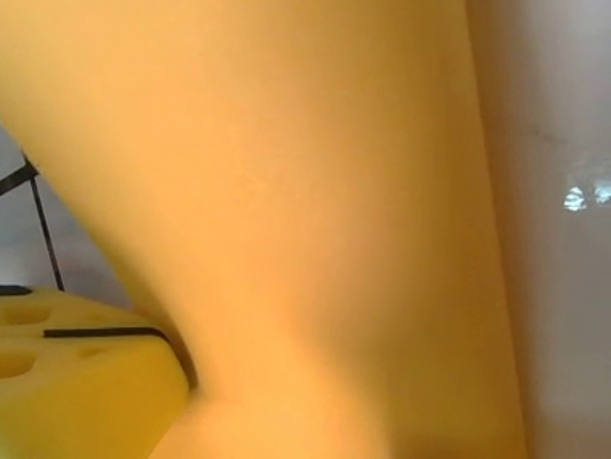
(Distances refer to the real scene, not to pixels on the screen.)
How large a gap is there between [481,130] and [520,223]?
0.01 metres

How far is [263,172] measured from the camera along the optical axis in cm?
9.4

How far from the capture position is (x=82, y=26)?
11.2 cm

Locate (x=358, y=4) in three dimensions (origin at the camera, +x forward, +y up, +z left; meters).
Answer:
(0.074, 0.025, -0.006)

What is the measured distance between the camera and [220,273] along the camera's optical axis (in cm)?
10.9

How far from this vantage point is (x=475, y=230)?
0.07m

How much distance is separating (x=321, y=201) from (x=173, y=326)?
56 mm

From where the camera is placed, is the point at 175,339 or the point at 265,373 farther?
the point at 175,339

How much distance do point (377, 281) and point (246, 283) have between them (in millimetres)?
29

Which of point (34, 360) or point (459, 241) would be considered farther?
point (34, 360)

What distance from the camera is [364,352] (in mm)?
88

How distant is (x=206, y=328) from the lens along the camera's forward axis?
119 millimetres

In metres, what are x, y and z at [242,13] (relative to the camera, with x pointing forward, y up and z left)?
(0.086, 0.028, 0.008)

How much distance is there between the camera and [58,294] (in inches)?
5.63

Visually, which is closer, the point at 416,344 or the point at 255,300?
the point at 416,344

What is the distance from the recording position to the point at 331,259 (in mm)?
88

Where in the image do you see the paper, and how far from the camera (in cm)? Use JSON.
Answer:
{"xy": [271, 138], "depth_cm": 9.0}
